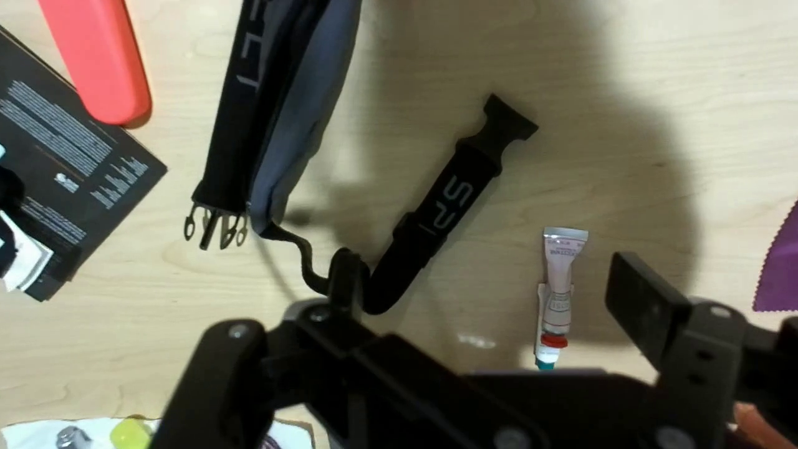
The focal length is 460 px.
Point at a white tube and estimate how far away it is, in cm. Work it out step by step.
Location: (563, 239)
Endpoints: (550, 332), (566, 228)
Size in the image = √((566 - 550)² + (332 - 228)²) = 105 px
Physical size ≈ 7.0 cm
Depth = focal length × physical size / size in the image = 460 × 7.0 / 105 = 30.7 cm
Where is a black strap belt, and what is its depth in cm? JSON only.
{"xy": [427, 223], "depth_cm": 28.9}
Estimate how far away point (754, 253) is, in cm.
30.1
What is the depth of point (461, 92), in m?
0.270
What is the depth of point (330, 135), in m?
0.285
